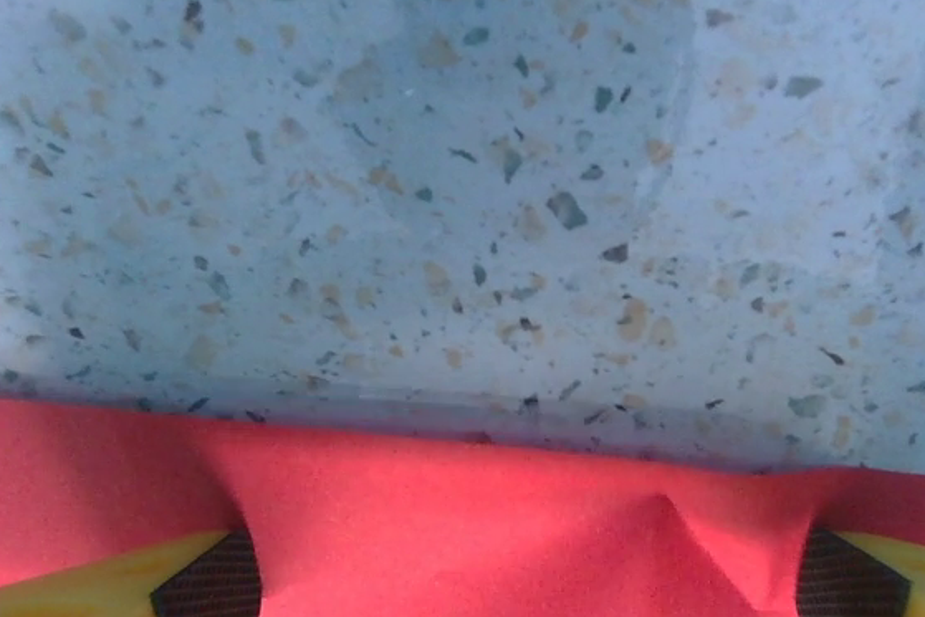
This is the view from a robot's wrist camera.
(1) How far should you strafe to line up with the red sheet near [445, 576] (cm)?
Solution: left 1.2cm
